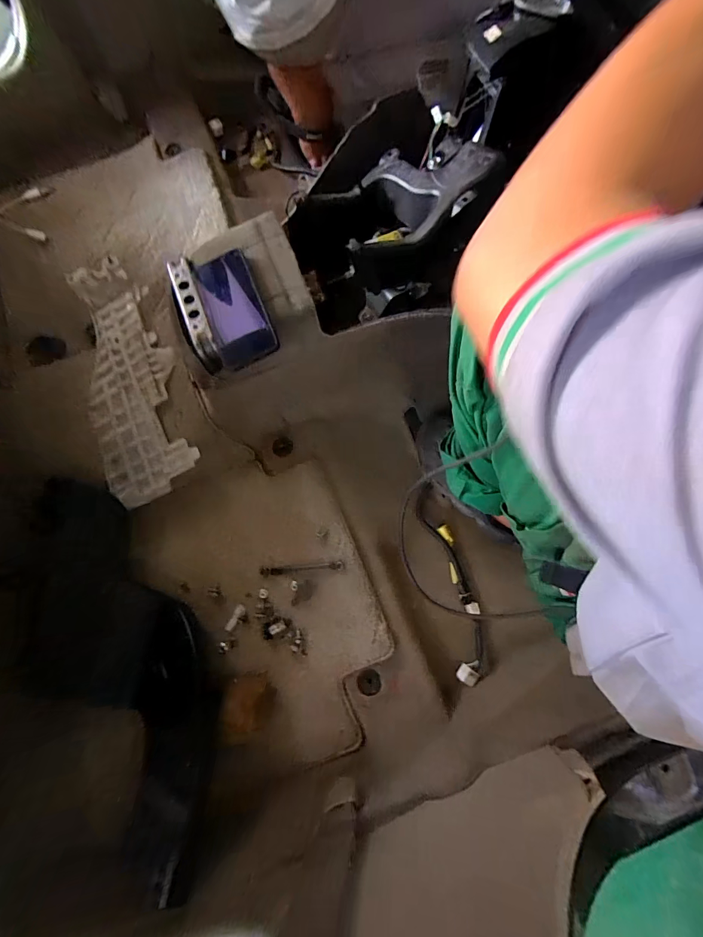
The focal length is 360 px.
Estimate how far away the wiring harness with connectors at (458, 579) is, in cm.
58.8
